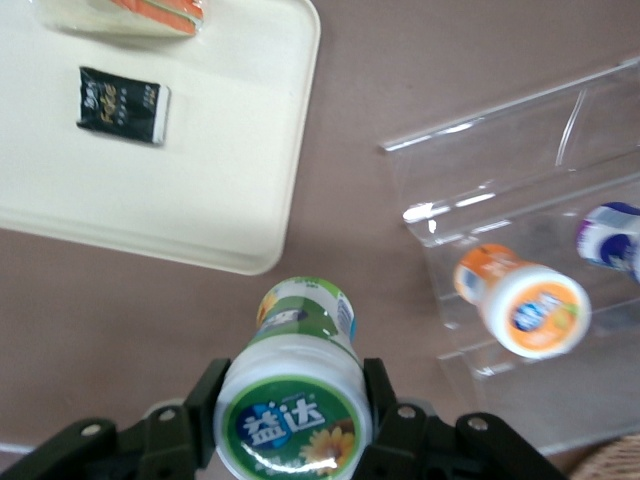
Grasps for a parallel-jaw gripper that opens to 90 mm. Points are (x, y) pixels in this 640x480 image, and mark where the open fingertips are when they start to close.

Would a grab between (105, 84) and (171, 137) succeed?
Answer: No

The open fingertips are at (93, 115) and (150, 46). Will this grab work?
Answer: No

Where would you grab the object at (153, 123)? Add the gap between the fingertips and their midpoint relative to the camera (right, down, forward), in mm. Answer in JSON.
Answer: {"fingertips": [[125, 148], [134, 68]], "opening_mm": 74, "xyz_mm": [-184, -124, 361]}

